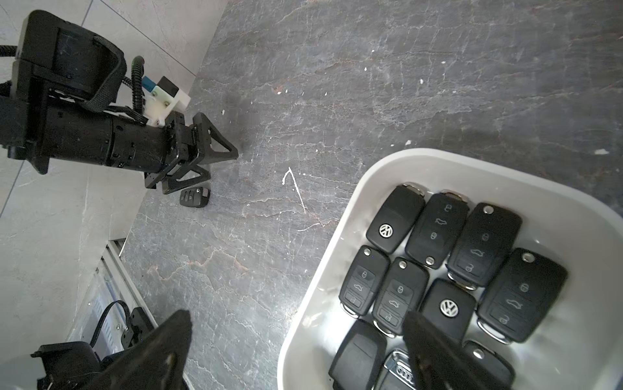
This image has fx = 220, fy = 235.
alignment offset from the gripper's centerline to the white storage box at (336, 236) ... right: 32 mm, then down: 29 mm
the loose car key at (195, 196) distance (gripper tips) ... 353 mm
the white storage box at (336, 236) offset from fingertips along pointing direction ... 95 mm
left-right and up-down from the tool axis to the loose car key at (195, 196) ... left: 190 mm, then down: 88 mm
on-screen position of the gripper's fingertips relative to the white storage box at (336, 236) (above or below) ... below
